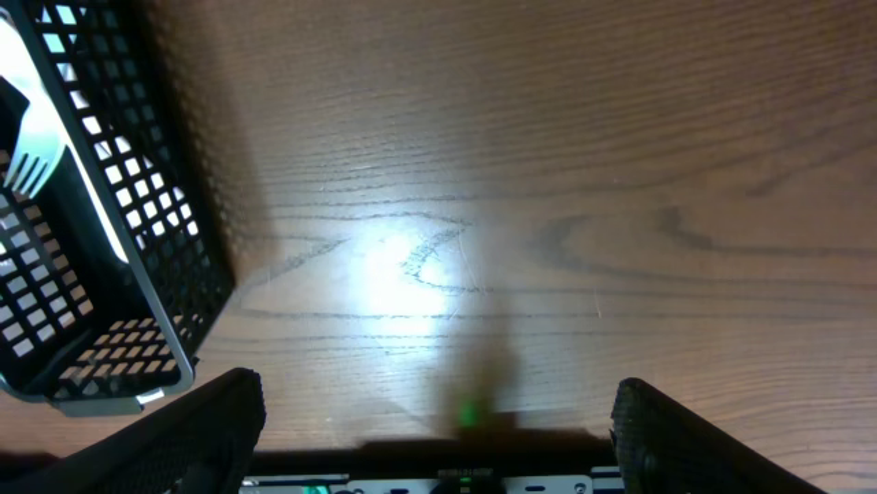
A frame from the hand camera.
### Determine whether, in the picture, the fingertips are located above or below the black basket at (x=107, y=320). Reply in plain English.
The fingertips appear below the black basket at (x=107, y=320) in the picture.

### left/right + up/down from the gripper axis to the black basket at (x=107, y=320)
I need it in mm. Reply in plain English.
To line the gripper up with the black basket at (x=107, y=320) in its own frame, it should move 243 mm left and 115 mm down.

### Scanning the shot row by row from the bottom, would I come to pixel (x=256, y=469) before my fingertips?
Yes.

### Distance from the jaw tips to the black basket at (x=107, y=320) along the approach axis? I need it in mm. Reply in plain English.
The along-axis distance from the fingertips to the black basket at (x=107, y=320) works out to 200 mm.

